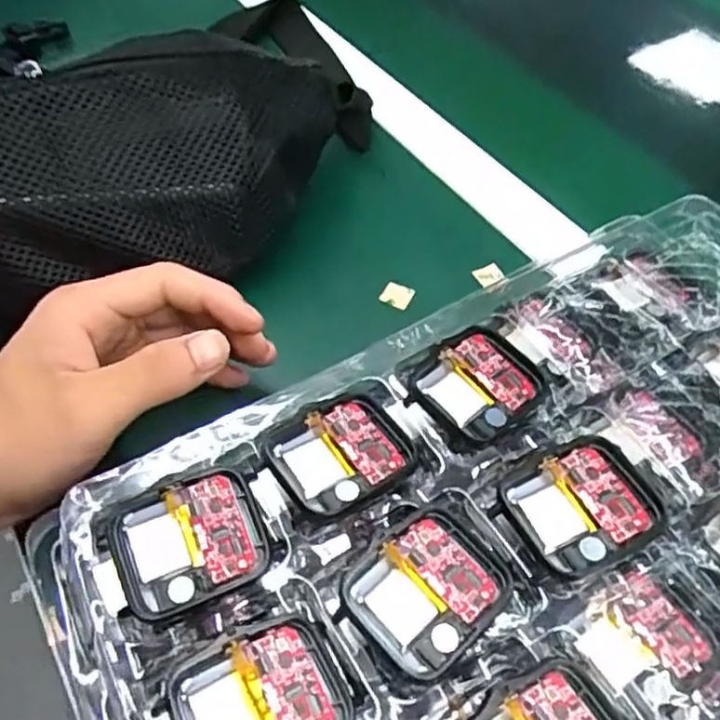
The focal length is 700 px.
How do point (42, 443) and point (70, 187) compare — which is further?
point (70, 187)

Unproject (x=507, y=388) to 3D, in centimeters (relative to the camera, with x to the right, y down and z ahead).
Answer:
(5.2, 1.0, 24.4)

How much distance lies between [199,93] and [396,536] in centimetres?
25.2

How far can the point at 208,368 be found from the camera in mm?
275

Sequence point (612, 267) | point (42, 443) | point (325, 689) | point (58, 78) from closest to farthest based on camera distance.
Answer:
point (325, 689) → point (42, 443) → point (612, 267) → point (58, 78)

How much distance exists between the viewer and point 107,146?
32.8 centimetres

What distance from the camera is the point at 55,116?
32.0 cm

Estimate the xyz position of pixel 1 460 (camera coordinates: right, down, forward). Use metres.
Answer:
(-0.133, 0.037, 0.258)

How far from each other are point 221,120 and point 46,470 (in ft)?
0.622

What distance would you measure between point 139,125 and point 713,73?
5.904ft

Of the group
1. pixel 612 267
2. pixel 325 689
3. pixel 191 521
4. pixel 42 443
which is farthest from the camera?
pixel 612 267

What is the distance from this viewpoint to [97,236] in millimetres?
328

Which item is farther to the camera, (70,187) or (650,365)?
(70,187)

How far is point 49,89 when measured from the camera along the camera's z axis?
1.052 feet

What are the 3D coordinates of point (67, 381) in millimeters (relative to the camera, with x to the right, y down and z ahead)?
(-111, 8, 264)

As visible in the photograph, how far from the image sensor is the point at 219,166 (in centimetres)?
34.5

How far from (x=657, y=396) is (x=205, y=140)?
0.786 ft

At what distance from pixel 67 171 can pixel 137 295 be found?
0.276 feet

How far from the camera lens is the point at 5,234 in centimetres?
31.6

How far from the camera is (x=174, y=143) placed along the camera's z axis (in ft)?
1.104

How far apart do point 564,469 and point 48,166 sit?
261 millimetres

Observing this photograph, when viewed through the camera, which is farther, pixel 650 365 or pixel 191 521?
pixel 650 365

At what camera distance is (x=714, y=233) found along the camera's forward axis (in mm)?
301
